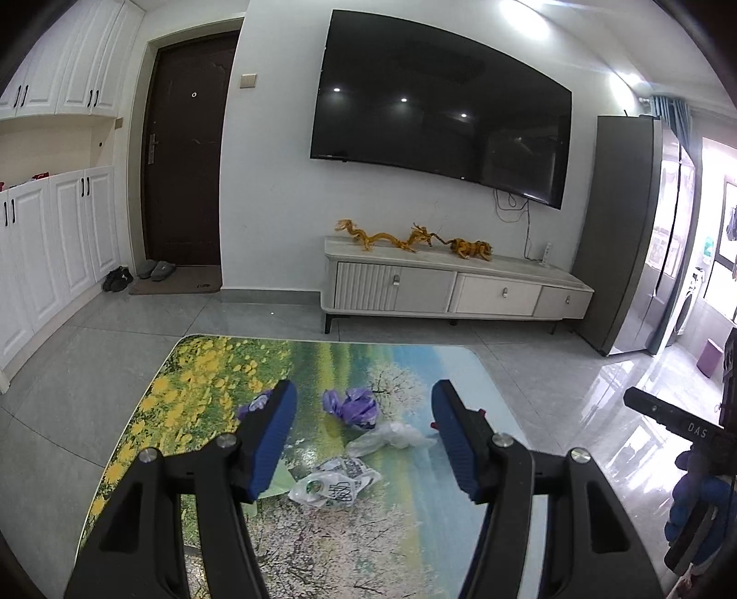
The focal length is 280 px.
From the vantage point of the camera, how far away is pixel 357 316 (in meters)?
1.566

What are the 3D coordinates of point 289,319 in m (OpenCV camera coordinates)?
(-0.400, 0.048, 1.475)

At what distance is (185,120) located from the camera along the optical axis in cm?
146.4

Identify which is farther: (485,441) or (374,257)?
(374,257)

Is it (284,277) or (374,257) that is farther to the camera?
(284,277)

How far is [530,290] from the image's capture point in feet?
4.757

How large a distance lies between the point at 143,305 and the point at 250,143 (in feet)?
3.909

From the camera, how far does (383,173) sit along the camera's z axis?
133.4 cm

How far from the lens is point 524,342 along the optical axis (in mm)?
1526

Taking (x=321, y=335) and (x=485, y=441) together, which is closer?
(x=485, y=441)

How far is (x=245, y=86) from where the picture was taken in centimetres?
101.8

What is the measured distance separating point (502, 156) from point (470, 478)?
169.3 centimetres

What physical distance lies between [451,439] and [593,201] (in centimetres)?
234.4

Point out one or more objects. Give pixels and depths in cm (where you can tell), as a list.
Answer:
- purple crumpled bag (353, 406): 32.9 cm
- small purple wrapper (254, 403)
- clear plastic wrap (392, 438)
- TV cabinet (452, 290): 138.0 cm
- low table (350, 544): 21.0 cm
- white printed bag (336, 484): 23.1 cm

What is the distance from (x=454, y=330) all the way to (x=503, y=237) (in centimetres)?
67.9

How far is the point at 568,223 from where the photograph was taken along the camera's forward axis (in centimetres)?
160.3

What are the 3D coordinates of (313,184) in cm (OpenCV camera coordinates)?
(-26.1, -64.2, 132.0)

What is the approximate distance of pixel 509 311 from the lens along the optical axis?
4.933 feet
